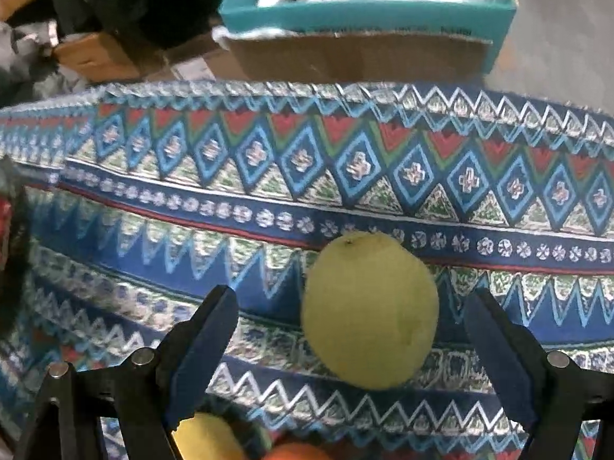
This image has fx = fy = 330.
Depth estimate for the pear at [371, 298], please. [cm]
Roughly 13.4 cm

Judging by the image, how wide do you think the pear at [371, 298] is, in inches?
Roughly 2.5 in

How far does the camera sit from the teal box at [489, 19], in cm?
Roughly 30.4 cm

